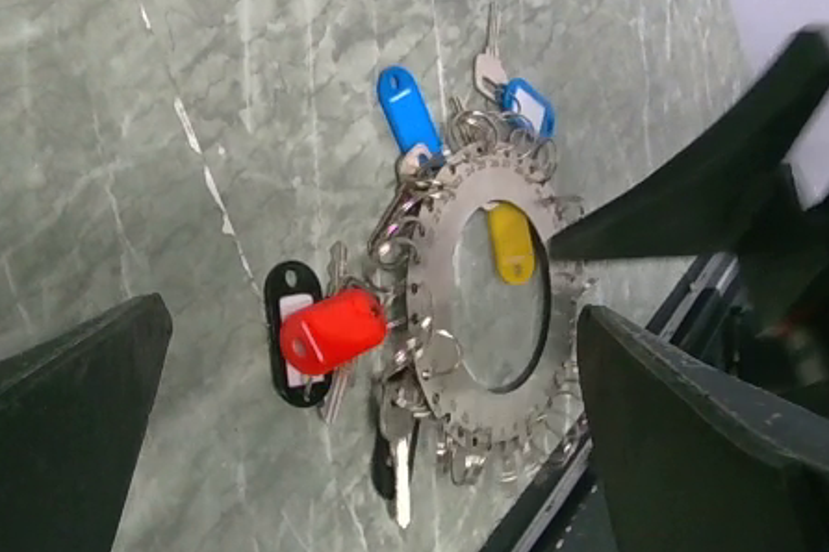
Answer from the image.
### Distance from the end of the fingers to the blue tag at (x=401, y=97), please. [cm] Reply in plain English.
Right now, the blue tag at (x=401, y=97) is 16.3 centimeters from the gripper tips.

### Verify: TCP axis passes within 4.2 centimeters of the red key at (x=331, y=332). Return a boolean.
False

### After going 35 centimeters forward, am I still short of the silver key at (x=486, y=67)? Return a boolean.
False

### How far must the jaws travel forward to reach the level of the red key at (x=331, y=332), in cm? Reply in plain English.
The gripper's remaining advance to be level with the red key at (x=331, y=332) is 4.4 centimeters.

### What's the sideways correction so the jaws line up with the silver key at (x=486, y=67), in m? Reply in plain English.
The off-center distance of the silver key at (x=486, y=67) from the gripper centerline is 0.047 meters right.

